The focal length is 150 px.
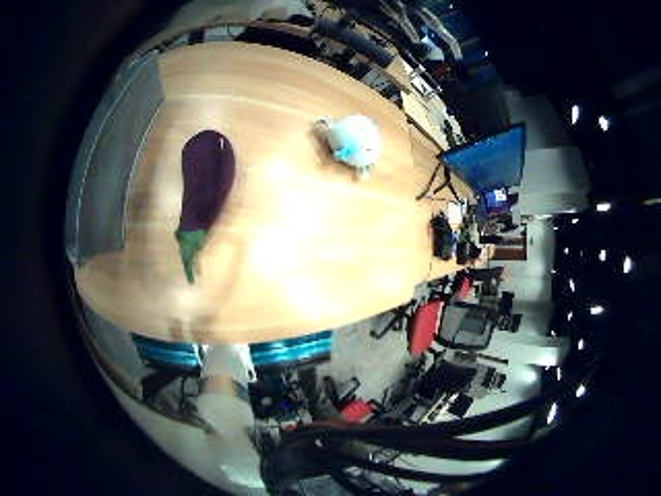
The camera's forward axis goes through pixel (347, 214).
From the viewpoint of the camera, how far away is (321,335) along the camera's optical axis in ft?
1.191

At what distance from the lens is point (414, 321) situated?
103.1 cm

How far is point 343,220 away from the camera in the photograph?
13.72 inches

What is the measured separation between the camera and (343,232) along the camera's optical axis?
34.7 centimetres

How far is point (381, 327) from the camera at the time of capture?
1.451 m

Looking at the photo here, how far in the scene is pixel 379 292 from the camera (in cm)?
40.3

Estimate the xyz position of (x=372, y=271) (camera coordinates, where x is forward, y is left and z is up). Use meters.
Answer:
(0.392, -0.070, -0.111)

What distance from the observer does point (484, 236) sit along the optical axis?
1376mm

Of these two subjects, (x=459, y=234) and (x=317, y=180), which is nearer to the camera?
(x=317, y=180)

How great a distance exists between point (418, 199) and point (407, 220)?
0.178 metres

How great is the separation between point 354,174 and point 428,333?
148.1 centimetres

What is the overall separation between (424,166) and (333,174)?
558mm

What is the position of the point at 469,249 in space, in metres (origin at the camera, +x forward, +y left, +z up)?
(0.934, -0.907, -0.145)

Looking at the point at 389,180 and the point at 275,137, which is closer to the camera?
the point at 275,137

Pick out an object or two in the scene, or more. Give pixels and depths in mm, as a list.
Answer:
- small light-blue plush toy [356,141]: 274 mm
- stand [449,176]: 813 mm

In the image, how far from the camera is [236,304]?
21.7cm

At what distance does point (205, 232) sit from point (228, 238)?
4.7cm
